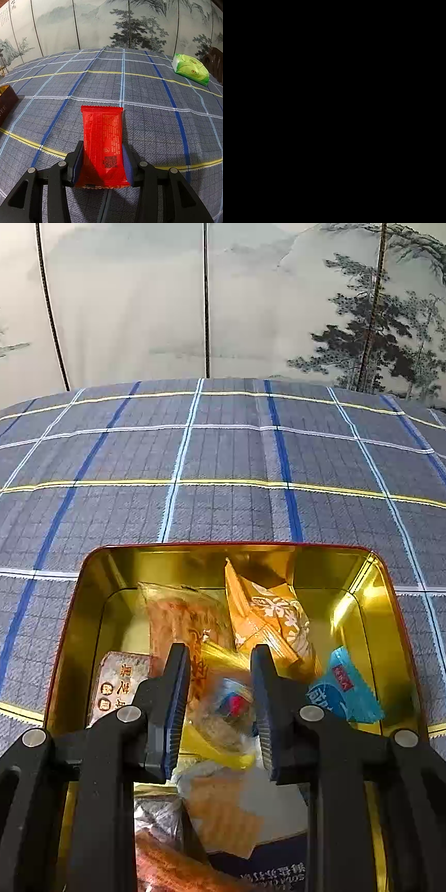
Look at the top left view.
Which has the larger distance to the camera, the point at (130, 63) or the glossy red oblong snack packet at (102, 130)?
the point at (130, 63)
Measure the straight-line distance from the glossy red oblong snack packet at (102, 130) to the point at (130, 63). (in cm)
26.6cm
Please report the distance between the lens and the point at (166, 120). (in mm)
156mm
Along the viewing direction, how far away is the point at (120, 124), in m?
0.132m
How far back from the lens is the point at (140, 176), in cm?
6.5cm
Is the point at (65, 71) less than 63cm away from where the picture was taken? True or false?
true
